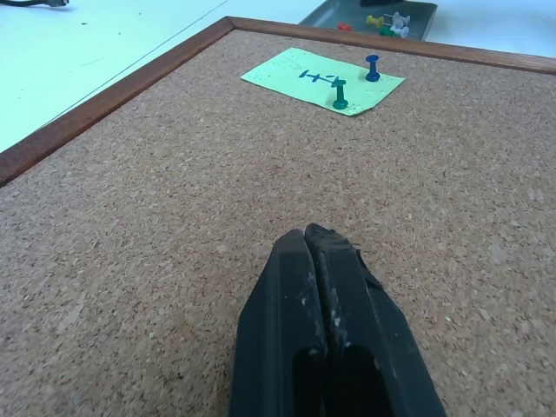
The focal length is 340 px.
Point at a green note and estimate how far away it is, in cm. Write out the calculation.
Location: (288, 74)
Edges: (250, 70), (390, 92)
Size in pixels = √((390 - 250)² + (92 - 70)²) = 142 px
Actual size ≈ 8.0 cm
Distance from the camera = focal length × actual size / size in pixels = 340 × 8.0 / 142 = 19.2 cm
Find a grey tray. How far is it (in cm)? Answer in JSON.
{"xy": [327, 21], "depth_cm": 27.7}
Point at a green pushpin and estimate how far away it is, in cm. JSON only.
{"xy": [340, 103], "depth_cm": 16.5}
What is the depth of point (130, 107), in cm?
17.4
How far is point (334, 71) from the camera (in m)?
0.193
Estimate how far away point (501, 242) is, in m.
0.108
